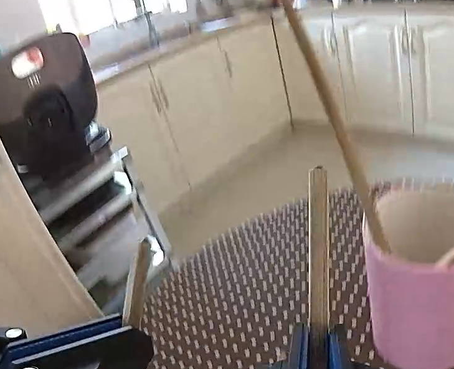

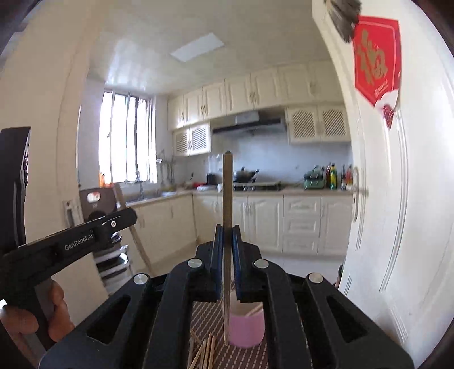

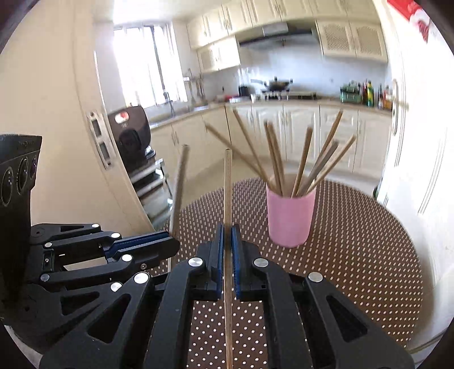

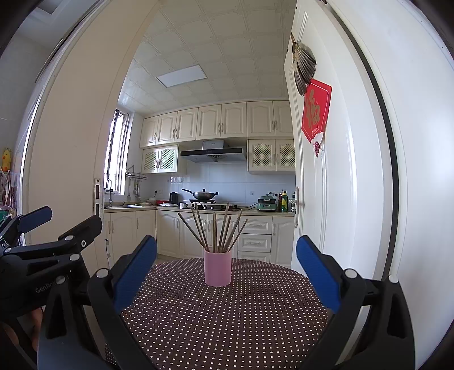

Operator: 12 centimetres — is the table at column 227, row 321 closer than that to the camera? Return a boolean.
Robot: false
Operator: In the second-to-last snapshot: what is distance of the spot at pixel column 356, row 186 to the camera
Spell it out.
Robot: one hundred forty centimetres
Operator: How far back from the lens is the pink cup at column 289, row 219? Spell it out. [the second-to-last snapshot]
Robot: twenty-five centimetres
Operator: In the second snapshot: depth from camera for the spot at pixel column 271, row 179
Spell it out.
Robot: two hundred thirty-four centimetres
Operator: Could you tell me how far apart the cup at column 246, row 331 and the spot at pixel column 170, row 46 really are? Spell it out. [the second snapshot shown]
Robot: two hundred eight centimetres
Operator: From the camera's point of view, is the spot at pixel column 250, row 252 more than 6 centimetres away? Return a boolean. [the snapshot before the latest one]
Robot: true
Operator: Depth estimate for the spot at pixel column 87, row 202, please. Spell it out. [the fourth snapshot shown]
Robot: forty centimetres
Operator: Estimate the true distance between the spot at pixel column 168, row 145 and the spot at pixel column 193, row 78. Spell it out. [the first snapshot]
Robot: thirty-four centimetres
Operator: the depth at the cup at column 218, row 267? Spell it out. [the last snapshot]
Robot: forty-six centimetres
